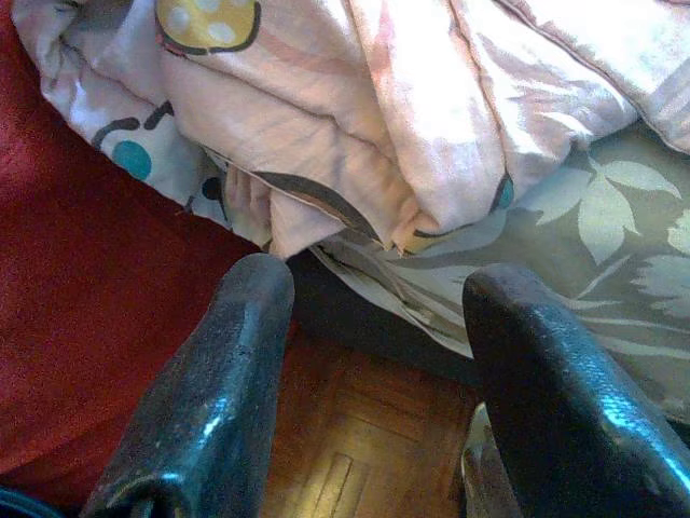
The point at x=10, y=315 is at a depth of 11.9 inches.
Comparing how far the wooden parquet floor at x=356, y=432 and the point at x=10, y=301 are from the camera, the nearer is the point at x=10, y=301.
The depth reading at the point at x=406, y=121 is 7.7 inches.
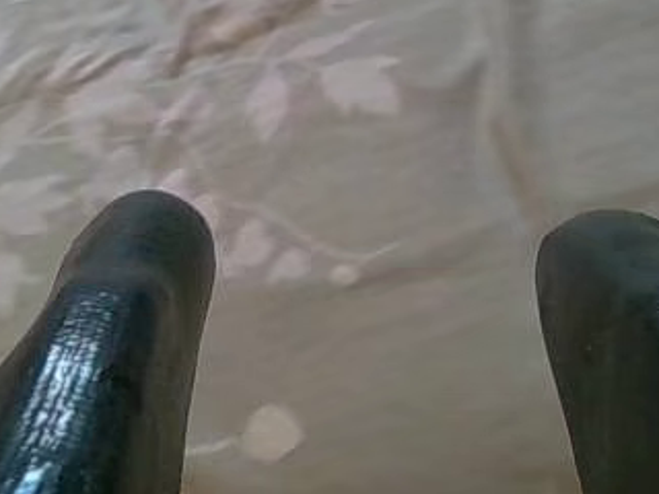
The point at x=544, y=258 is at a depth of 4.1 inches.
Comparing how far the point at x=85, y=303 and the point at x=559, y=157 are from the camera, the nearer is the point at x=85, y=303.
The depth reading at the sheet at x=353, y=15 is 13.8 inches.
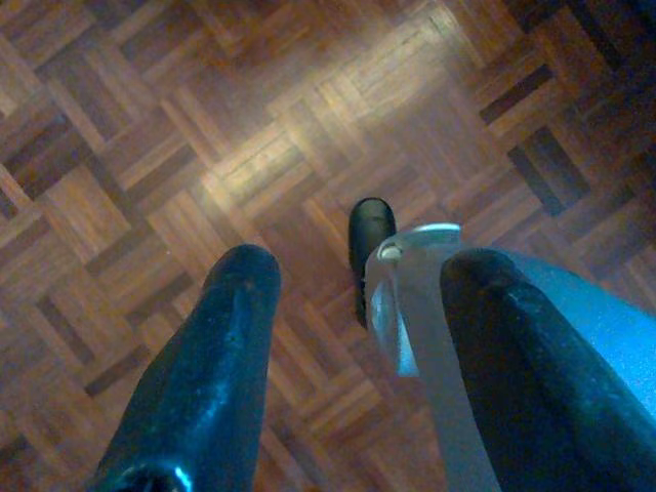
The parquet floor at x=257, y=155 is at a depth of 24.6 inches.
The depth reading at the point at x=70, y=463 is 26.2 inches.
